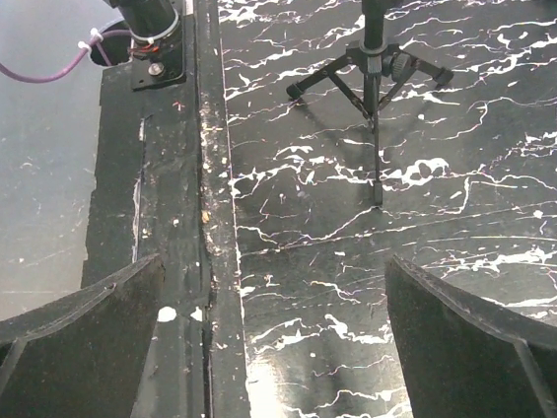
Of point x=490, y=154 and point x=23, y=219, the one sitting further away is point x=23, y=219.
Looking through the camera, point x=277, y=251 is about 34 centimetres away.
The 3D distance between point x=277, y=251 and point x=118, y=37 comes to 40 centimetres.
